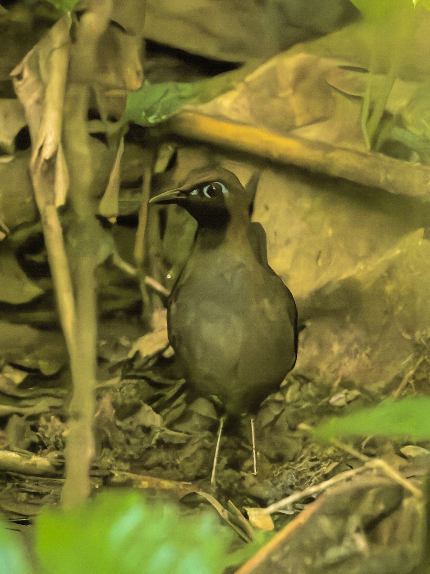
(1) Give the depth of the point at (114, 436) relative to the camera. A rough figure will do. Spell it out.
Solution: fifteen inches
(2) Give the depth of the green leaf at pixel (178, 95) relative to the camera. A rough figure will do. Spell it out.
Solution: sixteen inches
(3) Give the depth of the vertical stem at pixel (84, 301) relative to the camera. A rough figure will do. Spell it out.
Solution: sixteen inches
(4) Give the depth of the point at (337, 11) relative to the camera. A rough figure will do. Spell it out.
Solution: sixteen inches
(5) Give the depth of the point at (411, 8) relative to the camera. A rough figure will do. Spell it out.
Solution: sixteen inches
